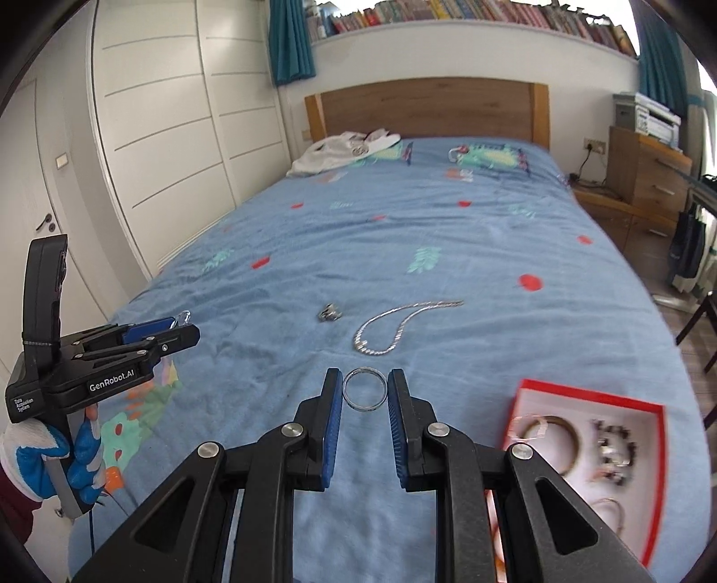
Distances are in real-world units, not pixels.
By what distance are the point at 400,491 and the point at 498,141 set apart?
147.8cm

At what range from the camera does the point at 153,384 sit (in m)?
0.356

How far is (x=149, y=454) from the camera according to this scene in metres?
0.258

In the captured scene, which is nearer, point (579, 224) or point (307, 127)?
point (579, 224)

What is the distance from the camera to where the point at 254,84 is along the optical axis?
1.318m

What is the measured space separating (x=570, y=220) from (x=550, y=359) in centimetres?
57.7

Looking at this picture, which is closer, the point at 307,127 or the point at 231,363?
the point at 231,363

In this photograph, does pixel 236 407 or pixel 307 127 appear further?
pixel 307 127

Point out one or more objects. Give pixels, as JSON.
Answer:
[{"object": "plain silver ring", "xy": [364, 389]}, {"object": "red-rimmed box", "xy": [591, 426]}]

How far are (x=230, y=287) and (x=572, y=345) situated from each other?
1.986 feet

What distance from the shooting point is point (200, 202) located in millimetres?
1221

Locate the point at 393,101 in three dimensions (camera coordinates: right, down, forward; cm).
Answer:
(17.3, -125.6, 135.6)

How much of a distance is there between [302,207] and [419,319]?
66.6cm

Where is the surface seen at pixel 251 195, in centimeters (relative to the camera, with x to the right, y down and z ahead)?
(-73.7, -72.0, 159.0)

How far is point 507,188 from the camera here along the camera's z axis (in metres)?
0.833

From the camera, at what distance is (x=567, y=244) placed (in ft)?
1.659

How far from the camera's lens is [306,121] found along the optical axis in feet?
5.469

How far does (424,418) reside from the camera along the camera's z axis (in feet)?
0.285
